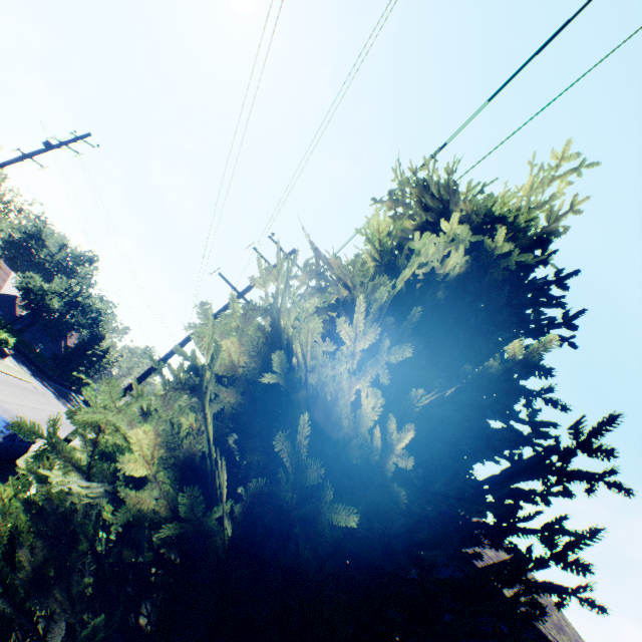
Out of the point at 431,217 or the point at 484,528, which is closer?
the point at 484,528

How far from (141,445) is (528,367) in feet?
6.87

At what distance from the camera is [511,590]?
14.4 m

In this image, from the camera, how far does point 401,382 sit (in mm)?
1702

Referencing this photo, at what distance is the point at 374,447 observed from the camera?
4.64 ft

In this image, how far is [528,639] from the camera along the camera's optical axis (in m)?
1.80

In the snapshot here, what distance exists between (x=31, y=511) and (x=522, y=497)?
284 centimetres

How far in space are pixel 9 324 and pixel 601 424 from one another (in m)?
60.6

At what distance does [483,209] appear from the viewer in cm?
307

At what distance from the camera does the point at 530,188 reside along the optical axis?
3.36 m

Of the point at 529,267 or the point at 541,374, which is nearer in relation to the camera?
the point at 541,374

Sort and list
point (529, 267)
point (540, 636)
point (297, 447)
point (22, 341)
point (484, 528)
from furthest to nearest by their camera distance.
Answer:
point (22, 341)
point (540, 636)
point (529, 267)
point (484, 528)
point (297, 447)

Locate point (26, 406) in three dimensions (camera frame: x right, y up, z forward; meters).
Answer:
(-21.54, -6.27, 23.48)

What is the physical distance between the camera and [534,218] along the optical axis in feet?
9.07

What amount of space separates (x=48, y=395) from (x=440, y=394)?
150ft

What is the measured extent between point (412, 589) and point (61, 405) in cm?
4606

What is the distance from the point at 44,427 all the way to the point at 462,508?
97.0ft

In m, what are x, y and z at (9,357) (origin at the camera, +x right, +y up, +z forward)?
(-34.14, -4.01, 35.19)

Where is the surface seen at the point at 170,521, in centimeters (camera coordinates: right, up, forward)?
(-71, -94, 150)

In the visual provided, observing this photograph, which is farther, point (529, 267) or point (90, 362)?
point (90, 362)

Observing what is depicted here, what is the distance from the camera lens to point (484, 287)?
2.73 m

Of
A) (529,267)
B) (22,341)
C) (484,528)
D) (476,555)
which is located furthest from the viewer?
(22,341)

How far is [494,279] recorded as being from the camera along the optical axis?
2.45 meters
